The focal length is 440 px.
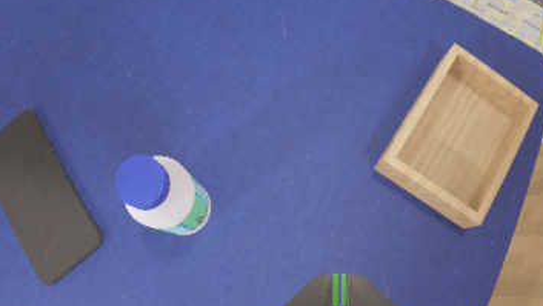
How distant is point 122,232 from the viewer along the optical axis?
357 millimetres

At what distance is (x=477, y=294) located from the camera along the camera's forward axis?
340 millimetres

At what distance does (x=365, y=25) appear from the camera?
1.312 ft

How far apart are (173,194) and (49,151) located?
0.18 metres

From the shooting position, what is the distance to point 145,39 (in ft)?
1.31

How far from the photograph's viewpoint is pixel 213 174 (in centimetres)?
36.8

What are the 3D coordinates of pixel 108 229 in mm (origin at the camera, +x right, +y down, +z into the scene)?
(-140, 63, 358)

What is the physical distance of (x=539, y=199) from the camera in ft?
1.70

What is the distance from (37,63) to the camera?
0.40 m

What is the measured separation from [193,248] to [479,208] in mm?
235

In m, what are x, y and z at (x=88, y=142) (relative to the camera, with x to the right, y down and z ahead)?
(-0.164, -0.011, 0.376)

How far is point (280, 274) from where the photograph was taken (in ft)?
1.14
